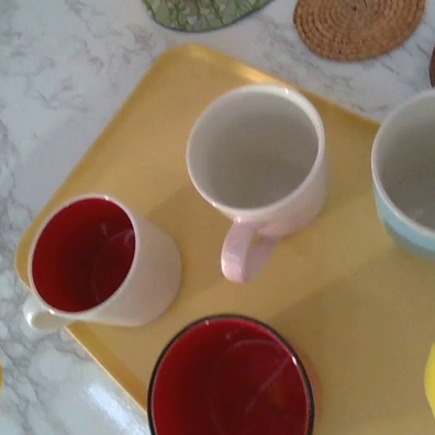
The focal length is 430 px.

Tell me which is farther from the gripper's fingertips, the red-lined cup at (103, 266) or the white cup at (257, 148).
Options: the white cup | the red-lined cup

the red-lined cup

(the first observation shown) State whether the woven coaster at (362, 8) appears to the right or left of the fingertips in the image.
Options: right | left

right

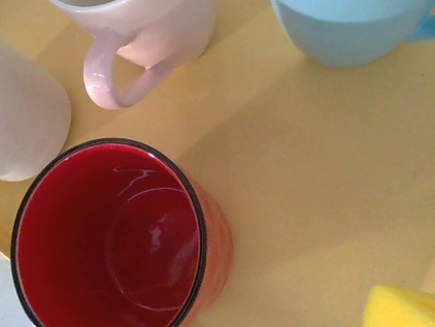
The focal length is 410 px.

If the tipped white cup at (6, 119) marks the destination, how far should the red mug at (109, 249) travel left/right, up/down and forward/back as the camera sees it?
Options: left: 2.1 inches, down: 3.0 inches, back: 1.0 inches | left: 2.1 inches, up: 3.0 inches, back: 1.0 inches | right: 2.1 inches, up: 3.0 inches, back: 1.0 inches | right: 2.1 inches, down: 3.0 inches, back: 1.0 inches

left: 2.1 inches, up: 3.0 inches, back: 1.0 inches

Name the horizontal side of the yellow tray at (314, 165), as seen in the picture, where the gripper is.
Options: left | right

left

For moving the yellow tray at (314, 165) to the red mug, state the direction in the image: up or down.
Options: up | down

down

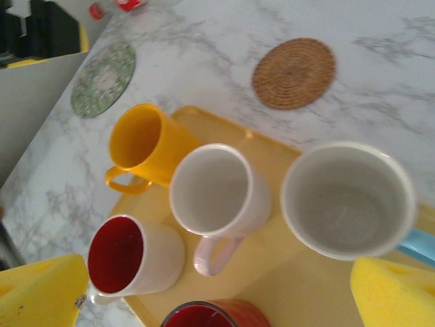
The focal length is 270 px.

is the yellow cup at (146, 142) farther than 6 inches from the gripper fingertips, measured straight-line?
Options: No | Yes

Yes

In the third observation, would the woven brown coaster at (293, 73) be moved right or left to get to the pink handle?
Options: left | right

left

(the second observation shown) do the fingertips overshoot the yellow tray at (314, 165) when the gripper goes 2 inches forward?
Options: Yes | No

No

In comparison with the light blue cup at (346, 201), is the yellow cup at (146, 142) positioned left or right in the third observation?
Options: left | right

left

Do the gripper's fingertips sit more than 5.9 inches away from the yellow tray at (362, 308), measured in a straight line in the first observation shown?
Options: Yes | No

Yes

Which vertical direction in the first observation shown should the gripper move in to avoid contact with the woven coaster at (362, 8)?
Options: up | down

down

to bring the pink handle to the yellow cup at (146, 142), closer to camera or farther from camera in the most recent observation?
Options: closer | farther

farther

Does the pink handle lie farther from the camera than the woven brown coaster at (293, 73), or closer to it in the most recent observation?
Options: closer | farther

closer

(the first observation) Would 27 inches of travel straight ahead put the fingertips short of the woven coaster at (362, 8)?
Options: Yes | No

No

